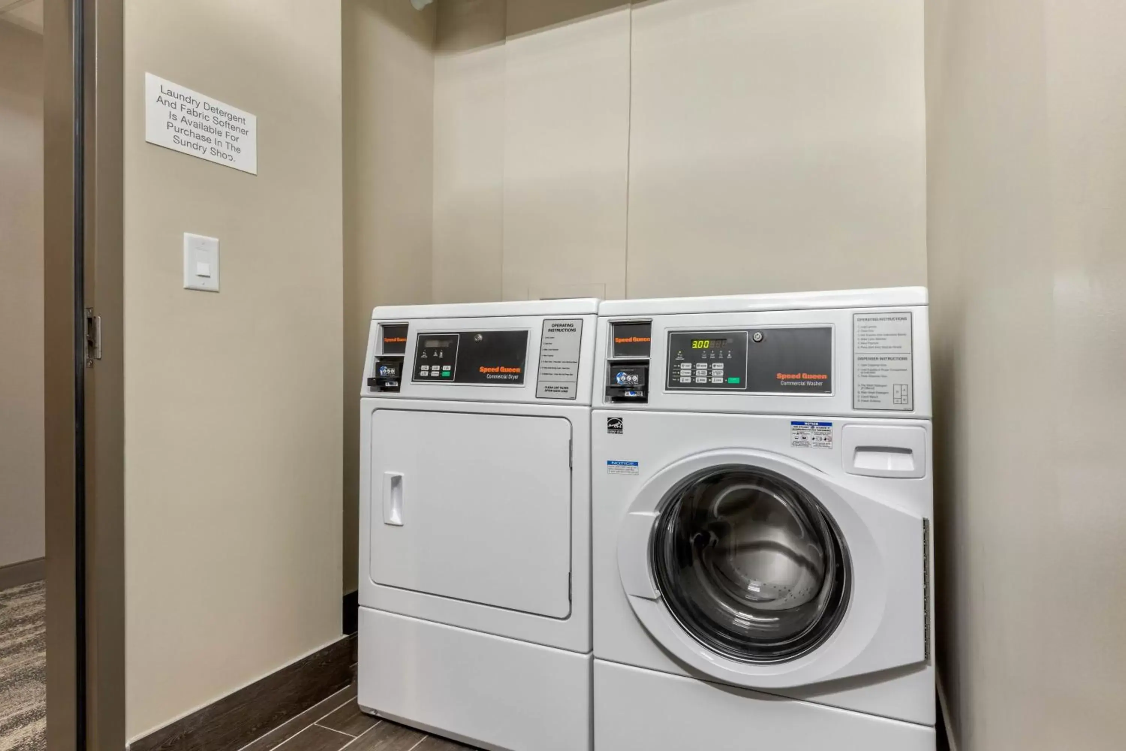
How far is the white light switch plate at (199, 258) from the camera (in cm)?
138.4
